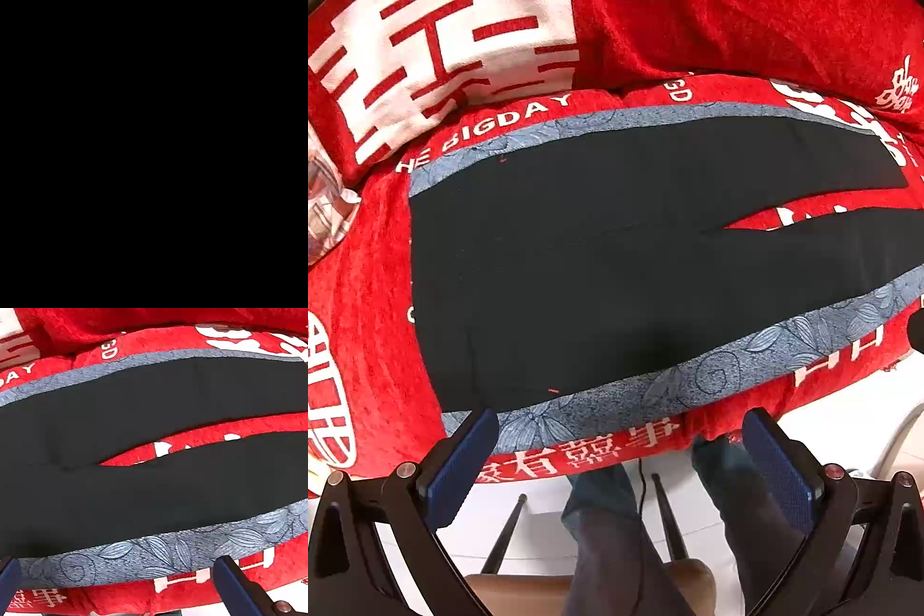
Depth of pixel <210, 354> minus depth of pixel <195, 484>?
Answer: 4 inches
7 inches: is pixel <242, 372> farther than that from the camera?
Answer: yes
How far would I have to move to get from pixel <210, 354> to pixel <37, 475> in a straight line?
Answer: 15 inches
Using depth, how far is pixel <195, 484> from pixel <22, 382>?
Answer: 15 inches
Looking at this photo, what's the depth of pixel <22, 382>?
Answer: 15 inches
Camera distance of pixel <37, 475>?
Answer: 12 inches
